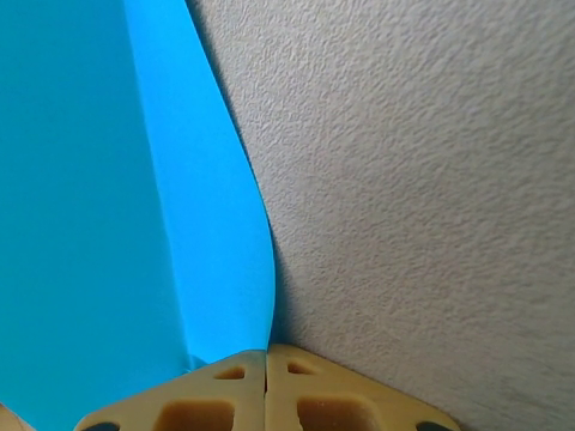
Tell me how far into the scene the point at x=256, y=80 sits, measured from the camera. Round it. Estimated at 3 inches.
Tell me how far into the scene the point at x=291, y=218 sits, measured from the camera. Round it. Estimated at 3 inches.
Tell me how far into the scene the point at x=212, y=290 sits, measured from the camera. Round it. Estimated at 4 inches.
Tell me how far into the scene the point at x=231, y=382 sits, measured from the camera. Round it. Estimated at 3 inches.
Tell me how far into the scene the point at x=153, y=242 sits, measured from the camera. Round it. Estimated at 4 inches.
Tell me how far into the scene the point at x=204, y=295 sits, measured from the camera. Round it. Estimated at 4 inches.
